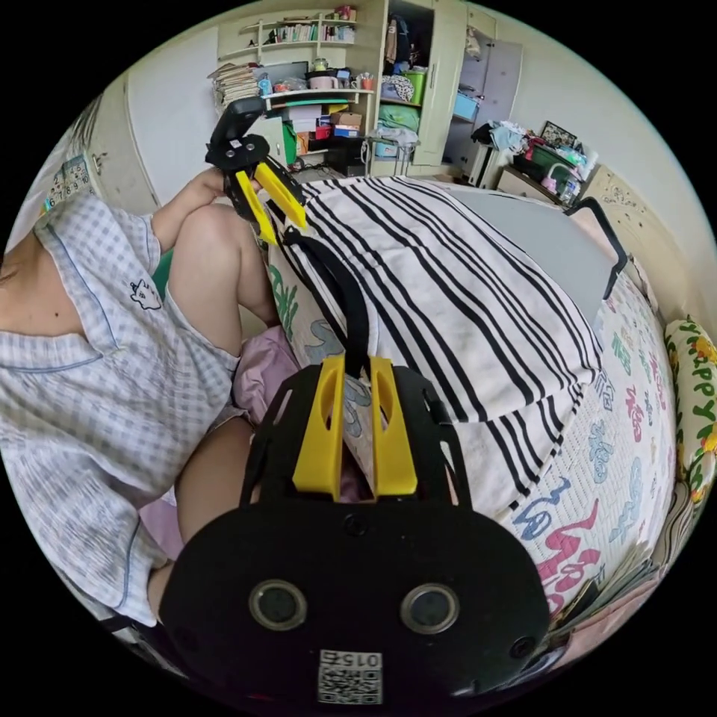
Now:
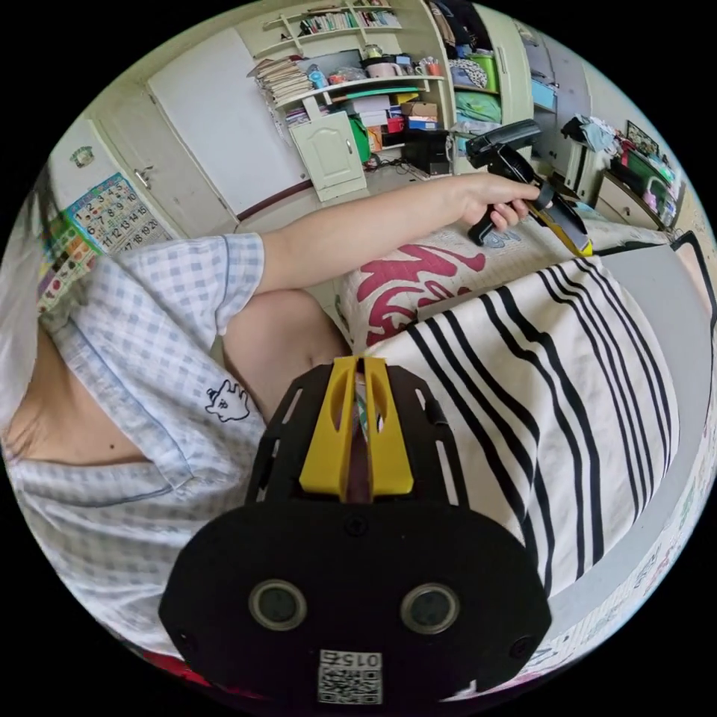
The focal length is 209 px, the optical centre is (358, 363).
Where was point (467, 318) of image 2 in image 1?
[324, 198]
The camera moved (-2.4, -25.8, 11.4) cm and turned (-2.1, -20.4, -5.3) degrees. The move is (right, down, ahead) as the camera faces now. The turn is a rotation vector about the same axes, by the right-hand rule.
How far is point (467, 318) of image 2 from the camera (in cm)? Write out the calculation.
In image 1: (324, 198)
Lens distortion: too large to triangulate
Depth ≈ 17.1 cm
